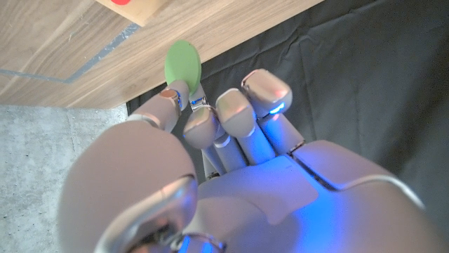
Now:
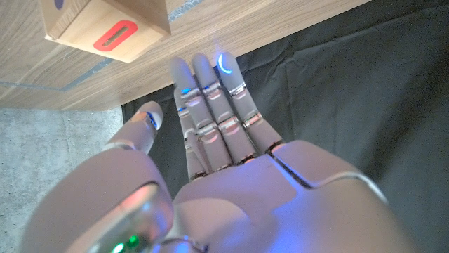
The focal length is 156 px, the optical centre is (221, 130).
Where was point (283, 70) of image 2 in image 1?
[297, 49]
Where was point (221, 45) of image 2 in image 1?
[232, 24]
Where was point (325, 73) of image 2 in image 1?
[343, 48]
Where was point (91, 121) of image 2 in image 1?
[96, 120]
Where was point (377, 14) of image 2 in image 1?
out of view
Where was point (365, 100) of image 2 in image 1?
[389, 72]
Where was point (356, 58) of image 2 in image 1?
[376, 28]
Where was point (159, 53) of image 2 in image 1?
[168, 33]
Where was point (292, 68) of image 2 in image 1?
[307, 46]
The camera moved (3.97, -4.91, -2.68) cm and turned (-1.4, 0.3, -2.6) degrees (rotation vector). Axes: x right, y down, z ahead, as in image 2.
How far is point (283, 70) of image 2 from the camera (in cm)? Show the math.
Same point in image 1: (297, 49)
Lens distortion: small, but non-square pixels can throw off triangulation
Depth by eye ≈ 48.0 cm
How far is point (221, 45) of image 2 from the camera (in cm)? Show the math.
Same point in image 1: (232, 24)
Lens distortion: small, but non-square pixels can throw off triangulation
Depth by eye ≈ 43.2 cm
